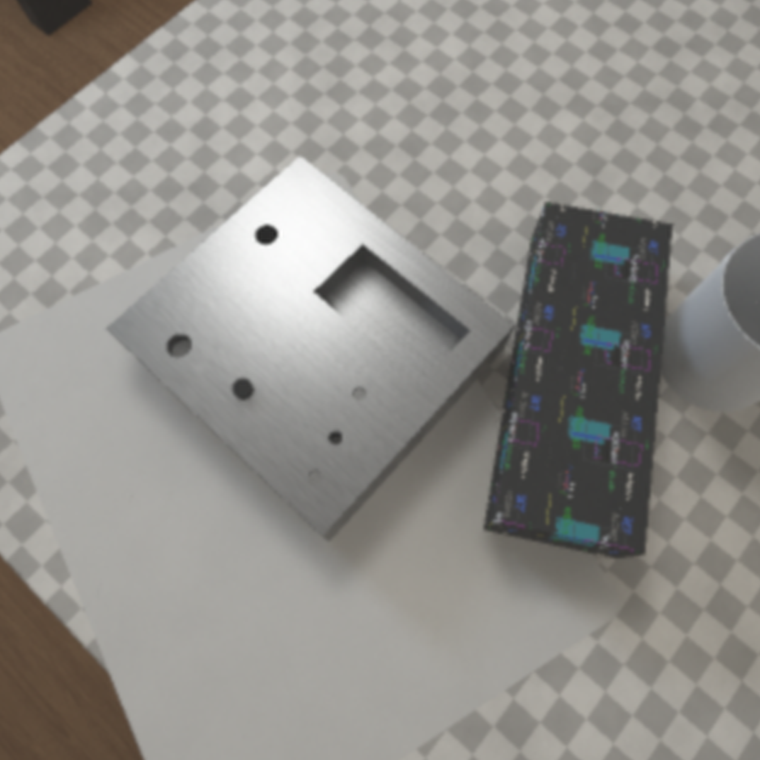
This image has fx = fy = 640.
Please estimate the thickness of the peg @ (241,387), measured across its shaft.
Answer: 14 millimeters
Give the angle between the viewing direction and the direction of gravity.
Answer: 18°
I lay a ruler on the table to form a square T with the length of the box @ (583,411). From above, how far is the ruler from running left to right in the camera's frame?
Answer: 16°
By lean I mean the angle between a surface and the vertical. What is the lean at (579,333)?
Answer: 90°
